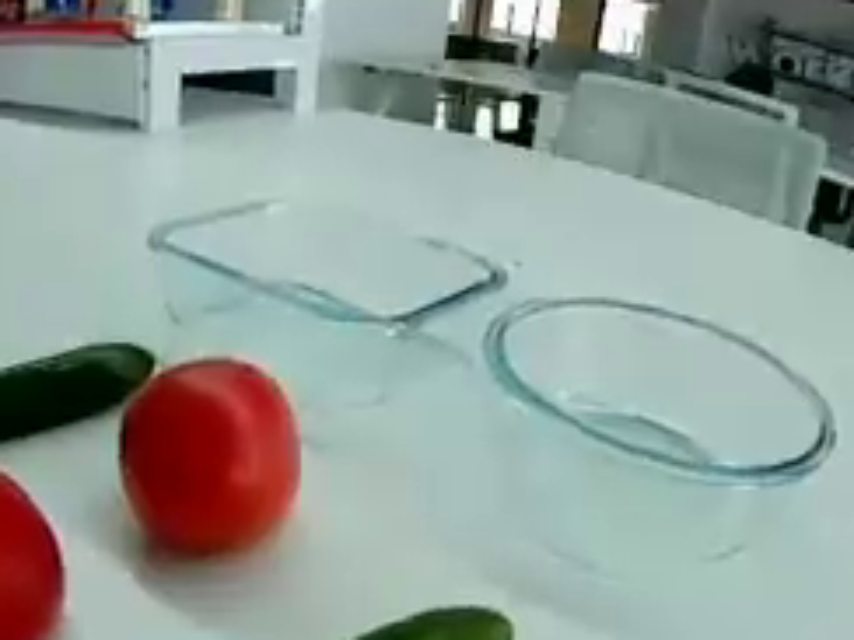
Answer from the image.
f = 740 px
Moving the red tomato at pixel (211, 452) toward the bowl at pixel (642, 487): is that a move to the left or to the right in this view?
Right.
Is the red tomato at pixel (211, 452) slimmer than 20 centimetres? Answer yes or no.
Yes.
